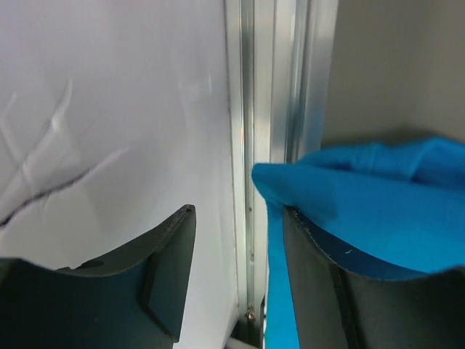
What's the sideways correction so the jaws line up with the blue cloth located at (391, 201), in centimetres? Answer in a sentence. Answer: I need to move sideways to line up with the blue cloth located at (391, 201), and the move is 6.6cm to the right.
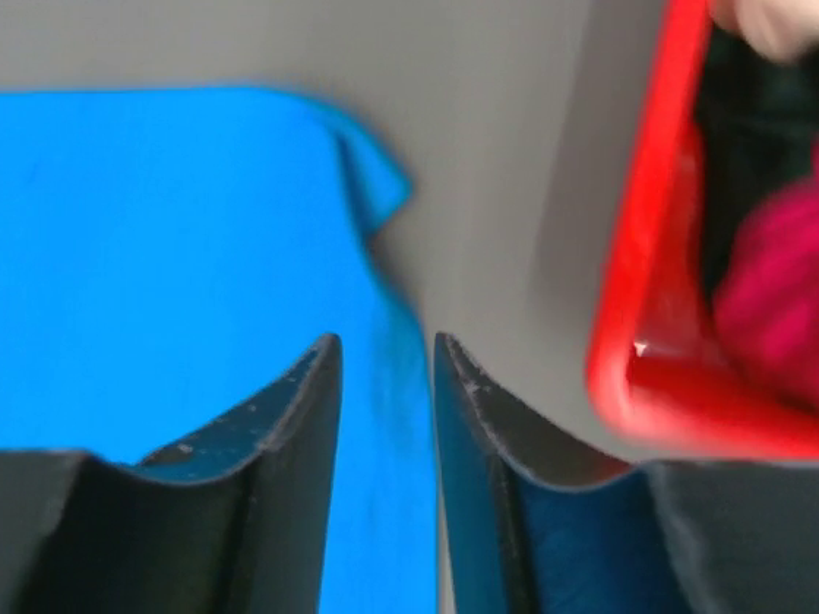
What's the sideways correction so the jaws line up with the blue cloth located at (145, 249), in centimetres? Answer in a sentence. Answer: I need to move sideways to line up with the blue cloth located at (145, 249), and the move is 13.3cm to the left.
